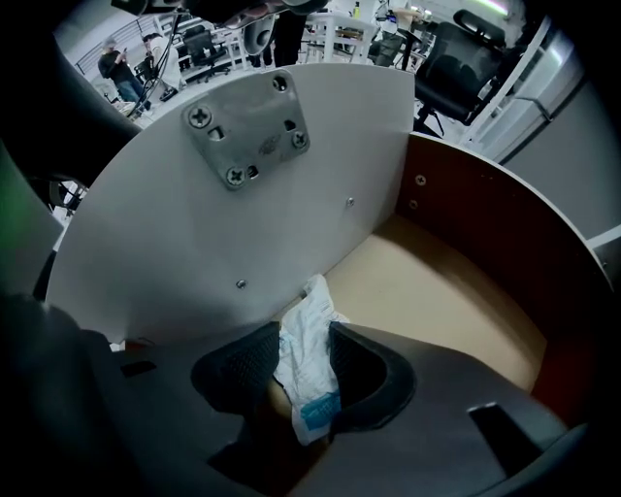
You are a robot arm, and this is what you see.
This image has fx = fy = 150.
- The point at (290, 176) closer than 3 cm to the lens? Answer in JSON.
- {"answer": false}
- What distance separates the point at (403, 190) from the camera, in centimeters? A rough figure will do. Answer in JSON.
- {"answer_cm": 15}
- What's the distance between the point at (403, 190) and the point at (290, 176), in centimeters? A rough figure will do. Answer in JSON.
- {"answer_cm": 15}
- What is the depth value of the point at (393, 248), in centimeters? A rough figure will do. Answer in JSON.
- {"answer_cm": 15}
